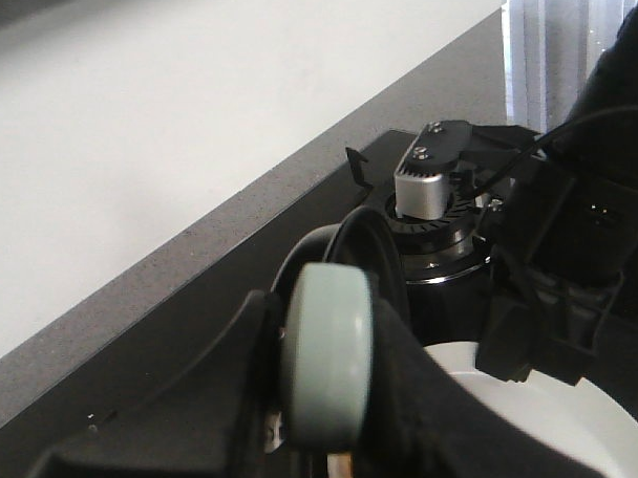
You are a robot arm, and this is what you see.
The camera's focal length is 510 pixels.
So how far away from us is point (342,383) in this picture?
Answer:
approximately 0.090 m
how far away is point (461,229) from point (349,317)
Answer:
approximately 0.407 m
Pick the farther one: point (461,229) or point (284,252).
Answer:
point (284,252)
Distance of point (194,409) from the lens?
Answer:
approximately 0.071 m
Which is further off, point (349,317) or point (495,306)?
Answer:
point (495,306)
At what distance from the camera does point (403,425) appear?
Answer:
approximately 0.074 m
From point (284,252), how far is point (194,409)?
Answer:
approximately 0.504 m
